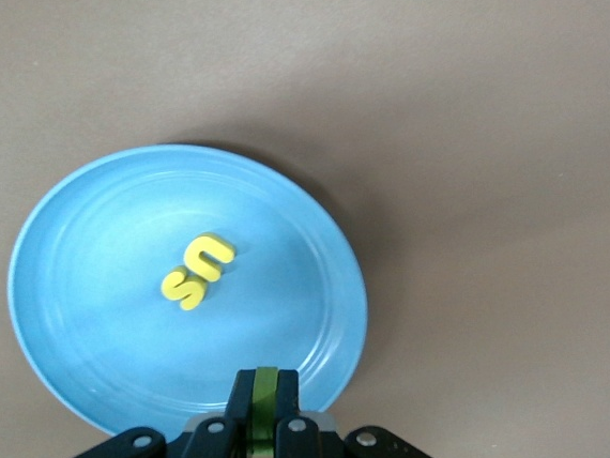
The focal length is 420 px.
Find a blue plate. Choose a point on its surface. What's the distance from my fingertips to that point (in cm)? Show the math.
Where the fingertips would meet: at (266, 393), depth ≈ 16.4 cm
Blue plate: at (131, 360), depth ≈ 25.8 cm
Ahead = object depth - fingertip depth = 25.8 - 16.4 = 9.4 cm
Right of the fingertips ≈ -9.0 cm
Down from the fingertips ≈ 1.5 cm
Total distance = √(ahead² + right² + down²) = √(9.4² + (-9.0)² + 1.5²) = 13.1 cm
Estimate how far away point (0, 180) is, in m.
0.23
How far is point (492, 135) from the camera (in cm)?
21.9
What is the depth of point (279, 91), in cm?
21.0
